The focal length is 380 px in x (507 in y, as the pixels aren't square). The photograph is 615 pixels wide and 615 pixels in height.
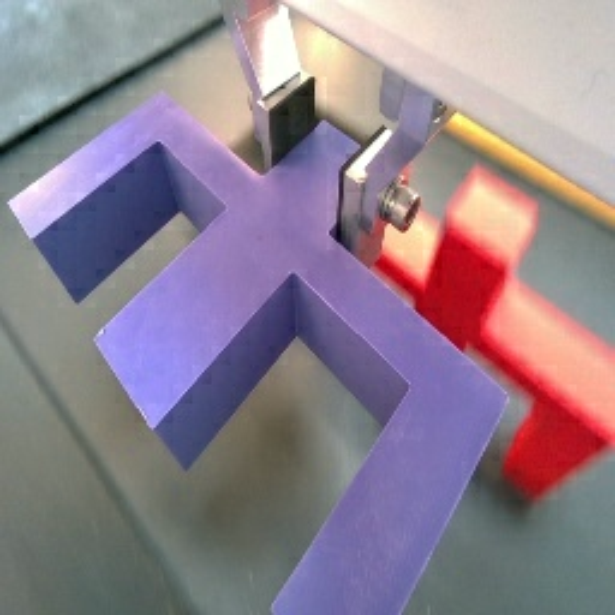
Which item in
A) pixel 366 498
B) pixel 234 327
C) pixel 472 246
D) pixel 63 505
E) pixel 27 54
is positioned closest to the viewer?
pixel 366 498

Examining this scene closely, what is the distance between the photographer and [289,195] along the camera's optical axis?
13.5 centimetres

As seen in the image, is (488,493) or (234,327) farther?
(488,493)

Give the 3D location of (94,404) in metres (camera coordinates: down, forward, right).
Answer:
(0.045, 0.225, -0.125)

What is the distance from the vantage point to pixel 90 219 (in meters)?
0.142

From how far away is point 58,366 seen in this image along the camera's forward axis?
23.7 centimetres

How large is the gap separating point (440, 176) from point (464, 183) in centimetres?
2.1

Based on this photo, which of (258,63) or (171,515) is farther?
(171,515)

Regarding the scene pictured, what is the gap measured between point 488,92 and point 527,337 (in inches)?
5.31

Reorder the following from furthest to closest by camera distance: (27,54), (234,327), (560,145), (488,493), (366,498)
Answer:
1. (27,54)
2. (488,493)
3. (234,327)
4. (366,498)
5. (560,145)

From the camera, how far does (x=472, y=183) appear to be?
16.9 cm

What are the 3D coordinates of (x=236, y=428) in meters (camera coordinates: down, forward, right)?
(0.054, 0.220, -0.038)

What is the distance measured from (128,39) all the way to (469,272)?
14.97 inches

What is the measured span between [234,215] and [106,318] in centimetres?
16.6

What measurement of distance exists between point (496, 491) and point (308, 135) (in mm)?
176

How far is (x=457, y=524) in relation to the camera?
7.80 inches

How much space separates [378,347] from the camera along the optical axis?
107 millimetres

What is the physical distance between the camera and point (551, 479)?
18.7 cm

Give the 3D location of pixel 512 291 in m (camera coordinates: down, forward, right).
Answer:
(-0.005, 0.182, 0.104)

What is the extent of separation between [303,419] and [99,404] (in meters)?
0.124

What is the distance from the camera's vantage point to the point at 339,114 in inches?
14.38

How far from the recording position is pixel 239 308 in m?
0.114

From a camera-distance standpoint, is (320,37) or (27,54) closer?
(27,54)
